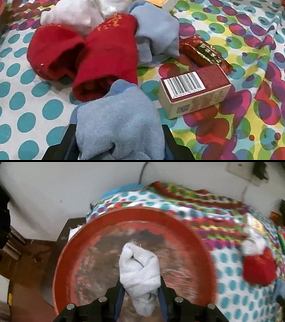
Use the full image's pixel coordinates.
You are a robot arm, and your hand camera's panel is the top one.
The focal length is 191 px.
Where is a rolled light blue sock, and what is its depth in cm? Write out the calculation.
Location: (119, 134)
Endpoints: (76, 142), (160, 121)
Apparent span = √((160 − 76)² + (142 − 121)²) = 87 px
Physical span ≈ 4.7 cm
Depth = focal length × physical span / apparent span = 191 × 4.7 / 87 = 10.3 cm
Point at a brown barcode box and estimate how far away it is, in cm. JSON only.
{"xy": [193, 90], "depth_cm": 15.1}
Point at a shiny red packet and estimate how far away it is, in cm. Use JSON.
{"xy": [206, 53], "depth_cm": 18.8}
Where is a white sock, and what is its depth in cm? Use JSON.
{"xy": [72, 16], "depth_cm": 20.8}
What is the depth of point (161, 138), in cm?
9.6
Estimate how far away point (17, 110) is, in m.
0.196
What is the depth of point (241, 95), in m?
0.154
